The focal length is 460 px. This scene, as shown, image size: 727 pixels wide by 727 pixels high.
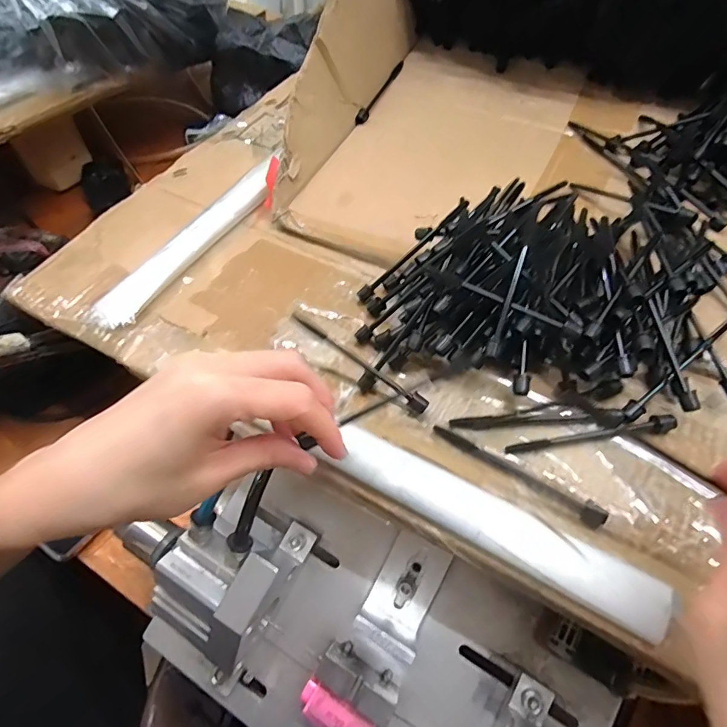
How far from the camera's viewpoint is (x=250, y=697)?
0.974 feet

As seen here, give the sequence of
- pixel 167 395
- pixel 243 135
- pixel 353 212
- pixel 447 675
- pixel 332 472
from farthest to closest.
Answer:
pixel 243 135 → pixel 353 212 → pixel 447 675 → pixel 332 472 → pixel 167 395

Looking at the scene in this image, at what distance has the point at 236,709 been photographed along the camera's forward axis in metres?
0.29

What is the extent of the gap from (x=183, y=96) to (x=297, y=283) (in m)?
0.68

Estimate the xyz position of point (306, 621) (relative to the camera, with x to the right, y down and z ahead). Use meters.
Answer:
(-0.038, 0.174, 0.312)

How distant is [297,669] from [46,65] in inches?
24.81

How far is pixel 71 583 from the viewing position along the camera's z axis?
439 millimetres

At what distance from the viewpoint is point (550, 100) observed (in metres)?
0.45

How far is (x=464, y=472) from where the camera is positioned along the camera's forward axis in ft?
0.85

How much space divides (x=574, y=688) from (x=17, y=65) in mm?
727

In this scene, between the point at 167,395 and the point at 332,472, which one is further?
the point at 332,472

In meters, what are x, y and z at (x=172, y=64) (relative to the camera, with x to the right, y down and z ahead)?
(-0.255, -0.400, 0.617)

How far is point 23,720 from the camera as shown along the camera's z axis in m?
0.41

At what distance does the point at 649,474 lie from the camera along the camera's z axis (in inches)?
10.28

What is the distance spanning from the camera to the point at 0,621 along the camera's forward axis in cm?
41.1

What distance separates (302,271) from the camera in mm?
360

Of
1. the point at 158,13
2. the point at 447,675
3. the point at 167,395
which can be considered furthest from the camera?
the point at 158,13

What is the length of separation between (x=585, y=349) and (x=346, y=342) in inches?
6.09

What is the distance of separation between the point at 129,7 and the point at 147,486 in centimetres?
56.0

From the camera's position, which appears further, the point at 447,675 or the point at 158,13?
the point at 158,13

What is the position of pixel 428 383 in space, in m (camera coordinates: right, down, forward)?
(0.042, 0.013, 0.299)

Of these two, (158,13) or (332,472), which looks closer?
(332,472)

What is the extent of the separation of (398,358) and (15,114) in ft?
1.72
